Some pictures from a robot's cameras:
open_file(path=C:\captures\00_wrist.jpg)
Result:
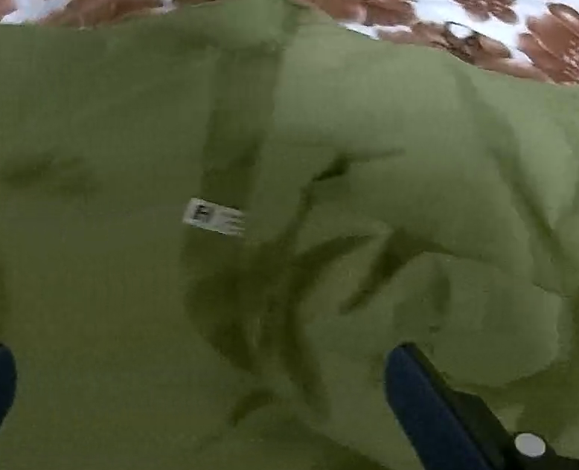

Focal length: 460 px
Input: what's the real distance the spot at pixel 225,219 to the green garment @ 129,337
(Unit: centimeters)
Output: About 9.6 cm, straight-line.
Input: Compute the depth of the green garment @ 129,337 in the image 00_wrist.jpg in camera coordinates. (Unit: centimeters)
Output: The camera is 24.8 cm from the green garment @ 129,337 in the image 00_wrist.jpg.
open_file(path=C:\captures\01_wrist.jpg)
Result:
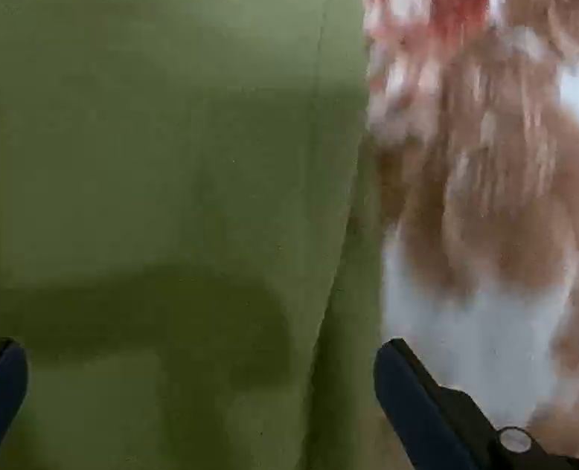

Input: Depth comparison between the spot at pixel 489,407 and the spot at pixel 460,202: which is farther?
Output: Looks like the spot at pixel 460,202.
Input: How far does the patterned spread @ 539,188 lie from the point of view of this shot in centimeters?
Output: 25.7 cm or so.
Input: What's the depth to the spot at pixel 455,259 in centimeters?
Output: About 23.7 cm.
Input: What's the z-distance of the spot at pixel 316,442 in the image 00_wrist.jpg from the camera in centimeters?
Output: Somewhere near 23.3 cm.
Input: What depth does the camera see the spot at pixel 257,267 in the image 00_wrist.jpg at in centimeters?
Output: It's roughly 26.3 cm from the lens.
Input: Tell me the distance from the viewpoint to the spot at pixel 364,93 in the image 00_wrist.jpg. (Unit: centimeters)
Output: 31.7 cm, roughly.
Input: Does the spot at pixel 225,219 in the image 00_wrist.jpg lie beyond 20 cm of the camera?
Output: yes
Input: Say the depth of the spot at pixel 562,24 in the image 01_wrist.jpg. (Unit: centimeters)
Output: Its depth is about 31.5 cm.
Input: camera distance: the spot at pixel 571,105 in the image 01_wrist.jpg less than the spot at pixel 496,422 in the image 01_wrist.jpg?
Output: no
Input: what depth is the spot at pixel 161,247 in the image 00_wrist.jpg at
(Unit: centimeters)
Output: Depth: 27.7 cm.
